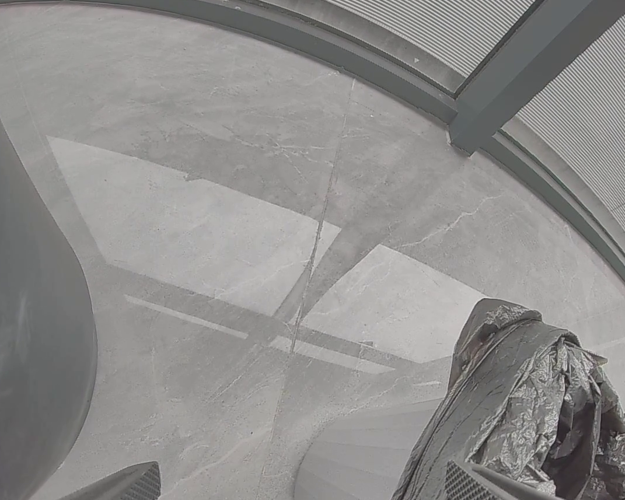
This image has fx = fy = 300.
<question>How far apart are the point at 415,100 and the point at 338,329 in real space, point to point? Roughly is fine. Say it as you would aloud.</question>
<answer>Twenty-five inches.</answer>
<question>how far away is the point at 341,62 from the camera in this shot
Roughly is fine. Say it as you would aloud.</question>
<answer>Twenty-seven inches.</answer>
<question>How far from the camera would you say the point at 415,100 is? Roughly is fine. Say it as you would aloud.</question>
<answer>Twenty-eight inches.</answer>
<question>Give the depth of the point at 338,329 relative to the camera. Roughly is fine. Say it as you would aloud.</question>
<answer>Fourteen inches.</answer>
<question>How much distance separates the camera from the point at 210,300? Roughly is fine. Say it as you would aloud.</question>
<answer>Thirteen inches.</answer>
